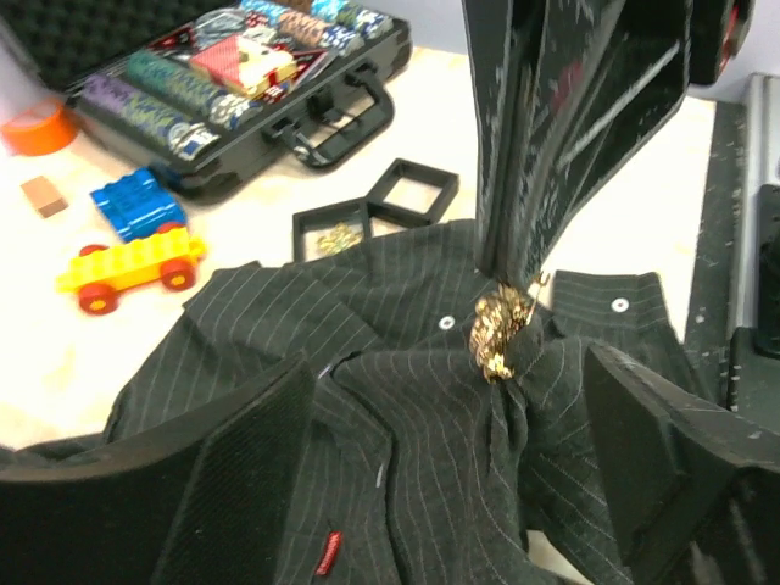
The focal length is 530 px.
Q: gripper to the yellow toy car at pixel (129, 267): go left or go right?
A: I'm going with left.
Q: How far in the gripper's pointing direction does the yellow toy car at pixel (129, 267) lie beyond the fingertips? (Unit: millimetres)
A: About 214 mm, forward only.
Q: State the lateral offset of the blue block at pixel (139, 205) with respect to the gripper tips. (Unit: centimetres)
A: Maybe 28.1 cm left.
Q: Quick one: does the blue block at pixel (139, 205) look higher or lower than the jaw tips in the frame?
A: In the frame, the blue block at pixel (139, 205) appears higher than the jaw tips.
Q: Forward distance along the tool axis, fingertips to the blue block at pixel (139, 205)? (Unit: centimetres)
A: Approximately 27.8 cm.
